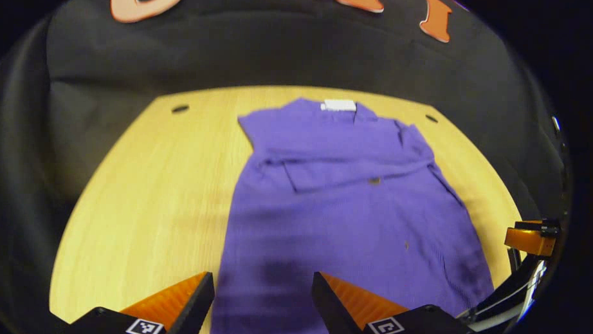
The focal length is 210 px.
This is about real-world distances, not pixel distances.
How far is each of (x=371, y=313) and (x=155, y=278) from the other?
9.16 inches

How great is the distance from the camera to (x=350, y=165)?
0.34m

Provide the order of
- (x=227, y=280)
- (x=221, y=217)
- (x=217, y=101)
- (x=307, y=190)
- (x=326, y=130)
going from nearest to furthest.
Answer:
(x=227, y=280)
(x=221, y=217)
(x=307, y=190)
(x=326, y=130)
(x=217, y=101)

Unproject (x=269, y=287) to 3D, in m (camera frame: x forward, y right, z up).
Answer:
(0.178, -0.023, -0.141)

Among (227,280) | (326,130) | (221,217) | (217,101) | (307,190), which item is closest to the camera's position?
(227,280)

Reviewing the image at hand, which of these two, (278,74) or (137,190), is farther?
(278,74)

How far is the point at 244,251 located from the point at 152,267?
122mm

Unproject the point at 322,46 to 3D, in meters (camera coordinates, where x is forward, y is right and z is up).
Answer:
(0.549, 0.103, 0.439)

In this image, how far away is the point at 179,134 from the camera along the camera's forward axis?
1.369 ft

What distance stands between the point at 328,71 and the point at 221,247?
2.226 feet

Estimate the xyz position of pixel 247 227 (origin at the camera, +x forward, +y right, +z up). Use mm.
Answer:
(234, -59, -83)

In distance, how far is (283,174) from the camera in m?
0.31

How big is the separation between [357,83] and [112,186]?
2.657 ft

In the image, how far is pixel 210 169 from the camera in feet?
1.06

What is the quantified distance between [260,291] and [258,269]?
2.8 cm

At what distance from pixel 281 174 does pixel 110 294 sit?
0.32m

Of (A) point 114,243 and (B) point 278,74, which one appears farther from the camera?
(B) point 278,74

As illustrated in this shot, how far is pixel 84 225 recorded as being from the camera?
0.20 m

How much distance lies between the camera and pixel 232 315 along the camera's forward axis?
0.15 meters

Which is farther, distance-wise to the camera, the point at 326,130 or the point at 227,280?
the point at 326,130

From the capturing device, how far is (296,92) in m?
0.65

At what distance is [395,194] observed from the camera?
0.30 meters

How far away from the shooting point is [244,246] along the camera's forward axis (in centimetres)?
21.3
